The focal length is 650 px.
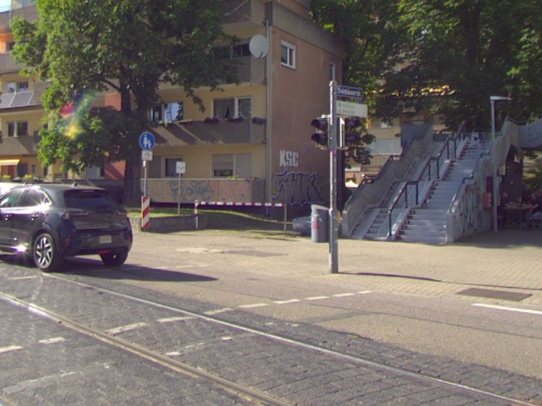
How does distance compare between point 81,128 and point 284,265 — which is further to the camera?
point 81,128

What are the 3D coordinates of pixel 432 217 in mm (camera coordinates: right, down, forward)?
(4909, 410, 21450)

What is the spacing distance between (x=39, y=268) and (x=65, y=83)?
1598 centimetres

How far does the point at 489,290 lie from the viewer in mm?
10701

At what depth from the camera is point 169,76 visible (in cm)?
2931

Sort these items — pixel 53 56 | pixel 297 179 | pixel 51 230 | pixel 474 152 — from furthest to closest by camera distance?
pixel 297 179 → pixel 474 152 → pixel 53 56 → pixel 51 230

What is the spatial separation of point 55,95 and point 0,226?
16593 mm

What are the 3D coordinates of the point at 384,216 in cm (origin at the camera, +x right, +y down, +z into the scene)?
(355, 39, 2207)

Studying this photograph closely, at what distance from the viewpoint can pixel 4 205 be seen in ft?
38.9

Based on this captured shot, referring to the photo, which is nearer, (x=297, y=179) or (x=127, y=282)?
(x=127, y=282)

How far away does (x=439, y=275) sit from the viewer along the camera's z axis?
12.2 metres

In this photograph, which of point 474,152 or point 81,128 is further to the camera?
point 474,152

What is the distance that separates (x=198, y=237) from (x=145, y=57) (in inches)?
386

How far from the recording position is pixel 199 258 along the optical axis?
14.2 metres

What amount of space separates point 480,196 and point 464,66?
14044 mm

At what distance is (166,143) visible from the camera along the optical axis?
33989 mm

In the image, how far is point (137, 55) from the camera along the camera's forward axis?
25.7m

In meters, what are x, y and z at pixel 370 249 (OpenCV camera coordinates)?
(2.30, 1.06, 16.26)

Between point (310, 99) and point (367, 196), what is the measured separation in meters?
13.6

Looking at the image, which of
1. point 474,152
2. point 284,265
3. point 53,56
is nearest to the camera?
point 284,265

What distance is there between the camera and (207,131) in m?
31.1

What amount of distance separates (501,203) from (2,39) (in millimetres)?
34455

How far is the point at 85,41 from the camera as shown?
25.7 meters
